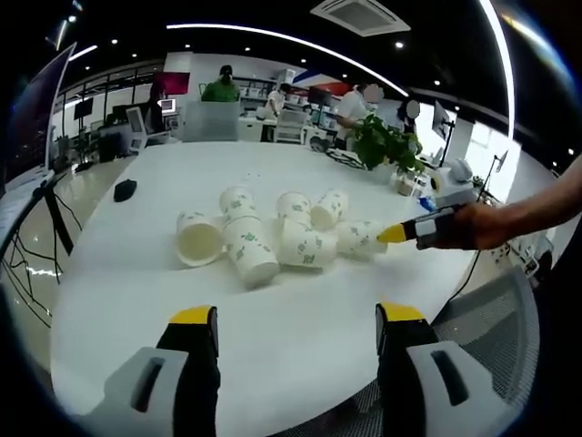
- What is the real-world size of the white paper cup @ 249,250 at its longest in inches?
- 4.0 inches
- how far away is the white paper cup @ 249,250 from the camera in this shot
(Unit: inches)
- 9.6 inches
